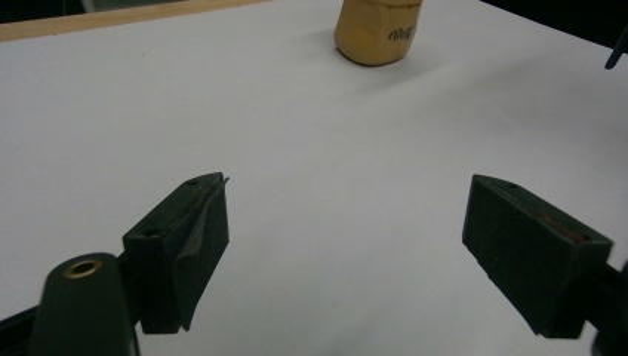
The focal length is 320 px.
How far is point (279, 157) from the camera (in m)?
0.23
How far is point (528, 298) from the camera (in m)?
0.08
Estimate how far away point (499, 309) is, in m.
0.17
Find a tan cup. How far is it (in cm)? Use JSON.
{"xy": [375, 28], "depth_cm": 30.4}
